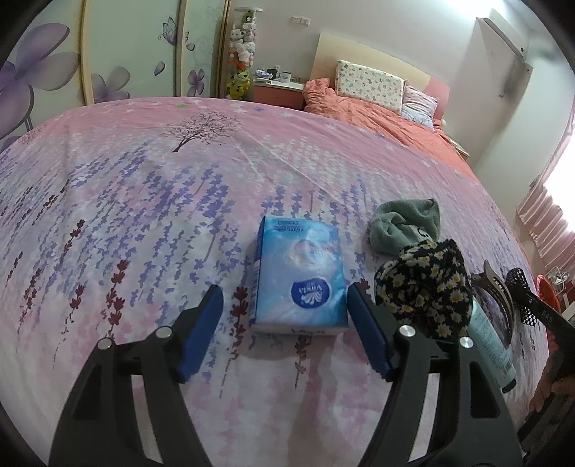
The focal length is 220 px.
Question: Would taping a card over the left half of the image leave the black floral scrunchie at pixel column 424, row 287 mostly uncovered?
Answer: yes

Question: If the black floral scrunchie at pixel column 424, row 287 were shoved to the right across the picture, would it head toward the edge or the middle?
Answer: the edge

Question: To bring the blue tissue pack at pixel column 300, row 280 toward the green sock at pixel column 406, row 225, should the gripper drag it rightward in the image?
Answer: yes

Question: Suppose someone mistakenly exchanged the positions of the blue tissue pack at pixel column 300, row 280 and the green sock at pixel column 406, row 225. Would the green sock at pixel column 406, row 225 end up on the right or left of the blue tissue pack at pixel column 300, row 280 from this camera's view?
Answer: left

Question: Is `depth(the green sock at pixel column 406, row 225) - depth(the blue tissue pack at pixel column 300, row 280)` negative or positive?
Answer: positive

